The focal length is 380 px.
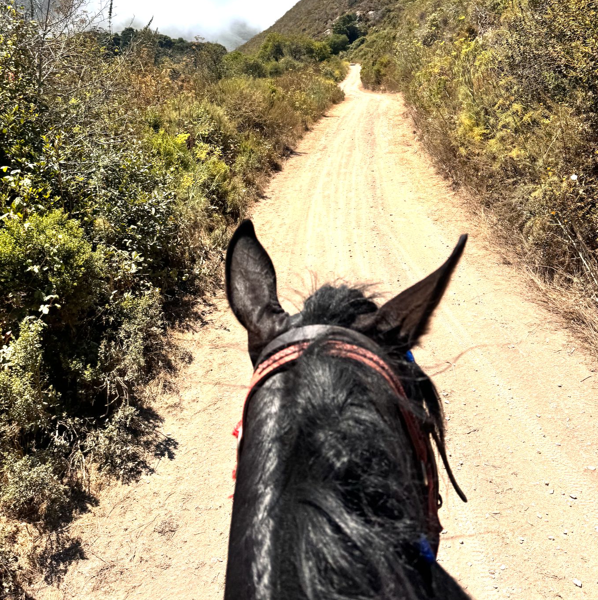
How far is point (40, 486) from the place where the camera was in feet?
8.58

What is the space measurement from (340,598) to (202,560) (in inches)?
95.1

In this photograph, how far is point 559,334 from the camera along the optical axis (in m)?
3.85

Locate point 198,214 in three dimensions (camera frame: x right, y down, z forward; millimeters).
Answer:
(-1456, -1248, 5528)

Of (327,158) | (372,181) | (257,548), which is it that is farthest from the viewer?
(327,158)

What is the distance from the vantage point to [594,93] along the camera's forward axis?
4.17m

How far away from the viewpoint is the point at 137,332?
3681 millimetres

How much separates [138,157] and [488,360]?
4.66 metres

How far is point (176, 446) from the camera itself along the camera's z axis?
331 cm

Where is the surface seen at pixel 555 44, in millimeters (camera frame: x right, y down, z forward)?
(3132, -3109, 4614)

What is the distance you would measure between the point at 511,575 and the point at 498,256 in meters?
3.82

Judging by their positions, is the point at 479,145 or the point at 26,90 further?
the point at 479,145

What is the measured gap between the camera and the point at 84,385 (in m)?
3.25

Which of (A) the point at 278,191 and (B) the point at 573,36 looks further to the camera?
(A) the point at 278,191

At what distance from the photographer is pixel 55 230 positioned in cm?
316

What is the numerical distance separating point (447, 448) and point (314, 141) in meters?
10.6

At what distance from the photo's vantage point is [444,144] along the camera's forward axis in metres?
7.26

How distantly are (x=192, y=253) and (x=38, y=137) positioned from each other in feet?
6.76

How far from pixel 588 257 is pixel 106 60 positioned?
723 centimetres

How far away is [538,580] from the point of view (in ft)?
7.41

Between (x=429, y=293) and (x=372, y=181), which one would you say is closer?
(x=429, y=293)

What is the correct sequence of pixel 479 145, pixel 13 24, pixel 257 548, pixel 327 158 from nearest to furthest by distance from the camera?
pixel 257 548
pixel 13 24
pixel 479 145
pixel 327 158

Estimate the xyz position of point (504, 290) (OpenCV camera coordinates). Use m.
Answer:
(2.47, -0.11, 4.57)
